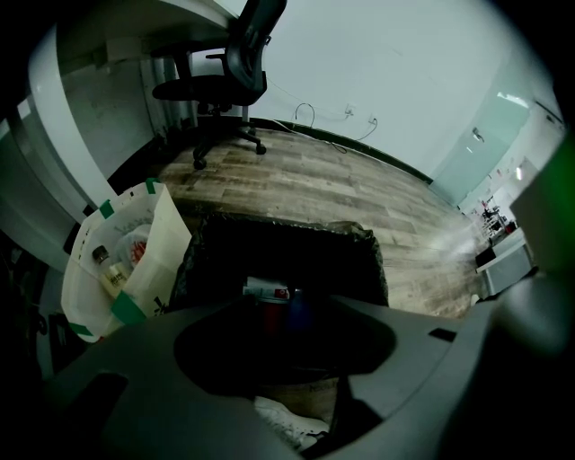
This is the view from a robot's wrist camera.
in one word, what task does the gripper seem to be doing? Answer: sorting
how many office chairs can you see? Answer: just one
The bin at (364, 260) — depth? (in inches) No need to be exact. Answer: around 8 inches
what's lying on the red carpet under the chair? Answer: no carpet, it's a wood-look floor
So how far away from us is the spot at pixel (387, 266) in this picture? (in inches) No need to be exact. Answer: around 21 inches
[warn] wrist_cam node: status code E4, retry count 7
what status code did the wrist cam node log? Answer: the wrist cam node logged status code E4.
